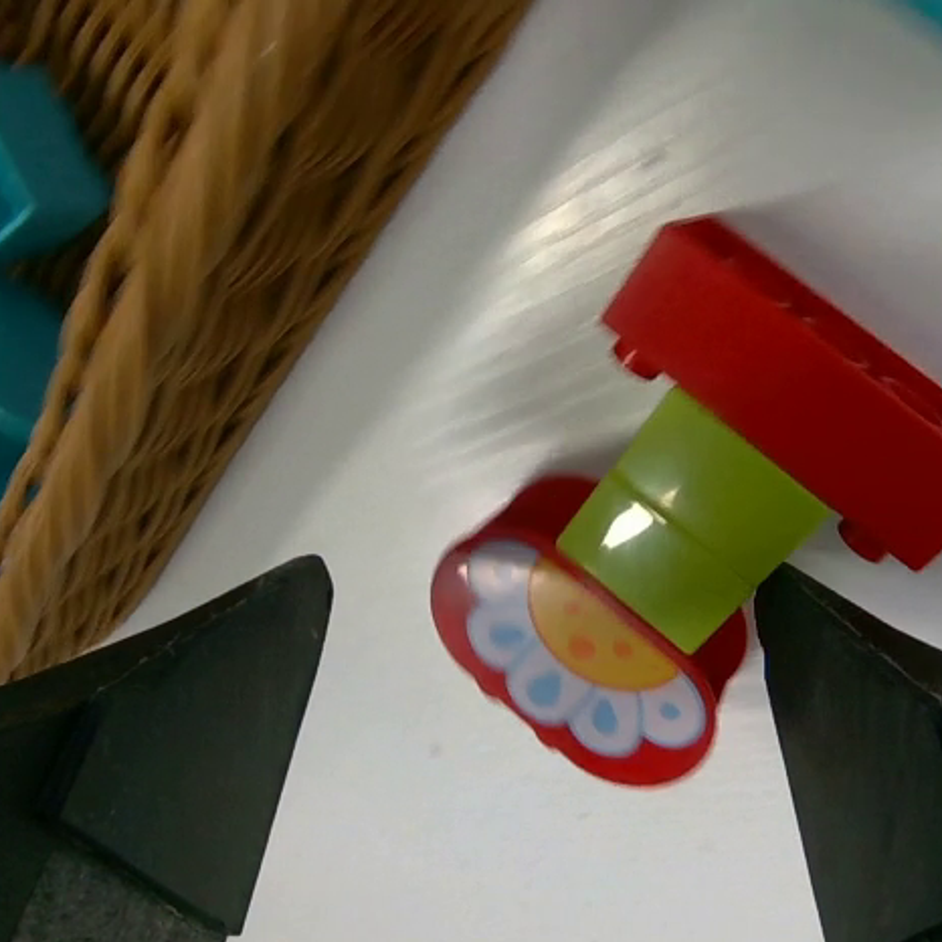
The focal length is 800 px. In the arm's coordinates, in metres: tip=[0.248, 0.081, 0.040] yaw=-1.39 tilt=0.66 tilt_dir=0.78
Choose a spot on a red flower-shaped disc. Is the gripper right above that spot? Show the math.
Red flower-shaped disc: pixel (583, 657)
Where the gripper would land: (539, 579)
Gap right in the picture ≈ 0.010 m
Gap up in the picture ≈ -0.014 m
Picture right, in the arm's axes = (cos(yaw), sin(yaw)) = (cos(-1.39), sin(-1.39)) = (0.180, -0.984)
Picture up, in the arm's axes = (-sin(yaw), cos(yaw)) = (0.984, 0.180)
Move = gap right × picture right + gap up × picture up = 0.010 × (0.180, -0.984) + (-0.014) × (0.984, 0.180) = (-0.012, -0.012) m
Goal = tip + move = (0.248, 0.081) + (-0.012, -0.012) = (0.236, 0.069) m
Distance to move = √((-0.012)² + (-0.012)²) = 0.017 m
Lined up (within 0.02 m)? 0.017 < 0.02, so yes
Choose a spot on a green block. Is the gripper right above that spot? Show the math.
Green block: pixel (704, 506)
Where the gripper would land: (539, 579)
Gap right in the picture ≈ 0.031 m
Gap up in the picture ≈ 0.020 m
Picture right, in the arm's axes = (cos(yaw), sin(yaw)) = (cos(-1.39), sin(-1.39)) = (0.180, -0.984)
Picture up, in the arm's axes = (-sin(yaw), cos(yaw)) = (0.984, 0.180)
Move = gap right × picture right + gap up × picture up = 0.031 × (0.180, -0.984) + 0.020 × (0.984, 0.180) = (0.025, -0.027) m
Goal = tip + move = (0.248, 0.081) + (0.025, -0.027) = (0.273, 0.054) m
Distance to move = √(0.025² + (-0.027)²) = 0.037 m
Lined up (within 0.02 m)? 0.037 ≥ 0.02, so no
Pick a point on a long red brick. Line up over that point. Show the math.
Long red brick: pixel (815, 385)
Where the gripper would land: (539, 579)
Gap right in the picture ≈ 0.046 m
Gap up in the picture ≈ 0.041 m
Picture right, in the arm's axes = (cos(yaw), sin(yaw)) = (cos(-1.39), sin(-1.39)) = (0.180, -0.984)
Picture up, in the arm's axes = (-sin(yaw), cos(yaw)) = (0.984, 0.180)
Move = gap right × picture right + gap up × picture up = 0.046 × (0.180, -0.984) + 0.041 × (0.984, 0.180) = (0.049, -0.038) m
Goal = tip + move = (0.248, 0.081) + (0.049, -0.038) = (0.297, 0.043) m
Distance to move = √(0.049² + (-0.038)²) = 0.062 m
Lined up already (within 0.02 m)? 0.062 ≥ 0.02, so no
